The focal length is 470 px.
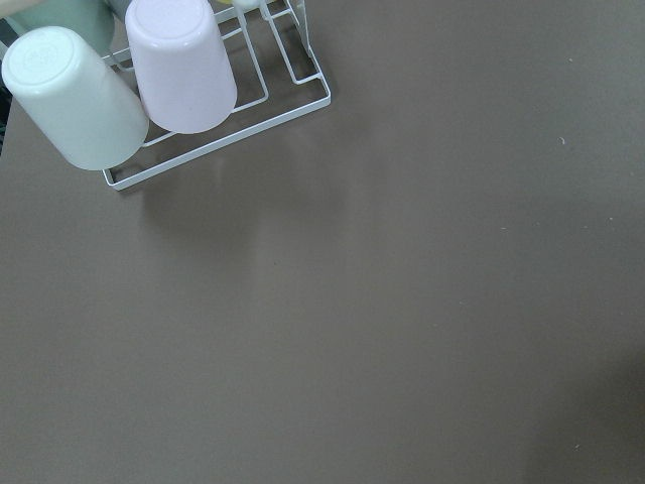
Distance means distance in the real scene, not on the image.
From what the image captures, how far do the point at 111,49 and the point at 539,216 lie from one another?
17.76 inches

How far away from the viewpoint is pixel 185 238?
43.8 cm

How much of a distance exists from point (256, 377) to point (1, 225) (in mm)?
284

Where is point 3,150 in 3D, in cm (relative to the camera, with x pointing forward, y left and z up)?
(45.9, 31.4, 9.2)

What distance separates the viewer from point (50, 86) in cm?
29.6

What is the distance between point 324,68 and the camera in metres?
0.466

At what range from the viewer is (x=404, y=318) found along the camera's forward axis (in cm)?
41.9

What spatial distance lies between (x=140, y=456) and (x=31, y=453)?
0.317 ft

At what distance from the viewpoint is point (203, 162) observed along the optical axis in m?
0.451

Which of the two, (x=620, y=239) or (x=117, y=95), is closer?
(x=117, y=95)

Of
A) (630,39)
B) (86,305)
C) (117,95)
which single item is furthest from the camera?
(630,39)

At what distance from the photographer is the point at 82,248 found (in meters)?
0.439

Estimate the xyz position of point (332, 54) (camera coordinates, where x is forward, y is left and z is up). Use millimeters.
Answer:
(468, -9, 190)

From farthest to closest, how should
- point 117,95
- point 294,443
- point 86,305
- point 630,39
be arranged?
point 630,39 > point 86,305 > point 294,443 > point 117,95

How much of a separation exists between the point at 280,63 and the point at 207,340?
0.277m

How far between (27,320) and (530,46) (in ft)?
1.792

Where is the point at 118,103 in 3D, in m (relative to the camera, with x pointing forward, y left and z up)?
(0.334, 0.146, 0.101)

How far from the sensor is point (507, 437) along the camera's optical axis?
39.8 cm

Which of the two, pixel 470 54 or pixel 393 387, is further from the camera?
pixel 470 54

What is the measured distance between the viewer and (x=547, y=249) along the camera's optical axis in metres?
0.427

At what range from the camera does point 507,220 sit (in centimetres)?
43.3

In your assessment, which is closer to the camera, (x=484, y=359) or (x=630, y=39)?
(x=484, y=359)

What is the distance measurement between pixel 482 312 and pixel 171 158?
0.323 m
